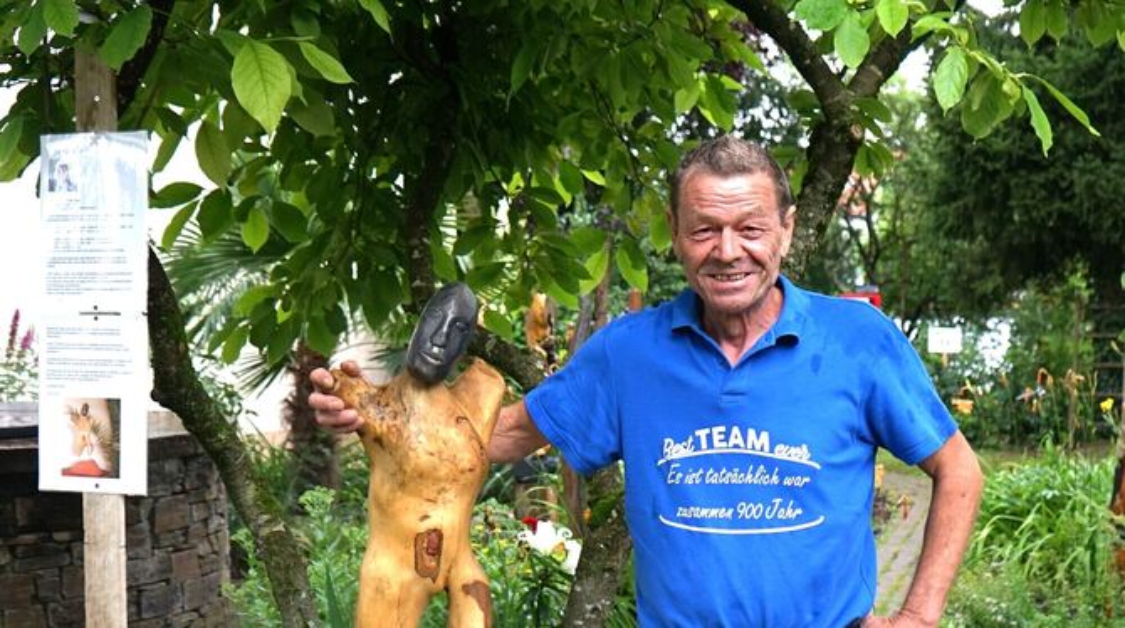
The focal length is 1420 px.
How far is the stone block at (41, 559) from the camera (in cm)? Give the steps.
Endpoints: (7, 562), (69, 557)
Actual size ≈ 21.6 cm
Size in the image = sqrt((69 - 7)^2 + (562 - 557)^2) = 62 px
Distance = focal length * actual size / size in the image = 1420 * 21.6 / 62 = 494.7 cm
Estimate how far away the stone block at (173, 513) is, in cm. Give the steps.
Endpoints: (153, 513), (188, 513)
Actual size ≈ 13.5 cm
Size in the image = 188 - 153 = 35 px
Distance = focal length * actual size / size in the image = 1420 * 13.5 / 35 = 547.7 cm
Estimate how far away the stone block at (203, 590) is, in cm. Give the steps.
Endpoints: (184, 592), (221, 592)
Actual size ≈ 14.5 cm
Size in the image = 221 - 184 = 37 px
Distance = focal length * actual size / size in the image = 1420 * 14.5 / 37 = 556.5 cm
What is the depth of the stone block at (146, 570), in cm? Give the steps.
Endpoints: (126, 568), (170, 568)
Actual size ≈ 16.2 cm
Size in the image = 170 - 126 = 44 px
Distance = focal length * actual size / size in the image = 1420 * 16.2 / 44 = 522.8 cm
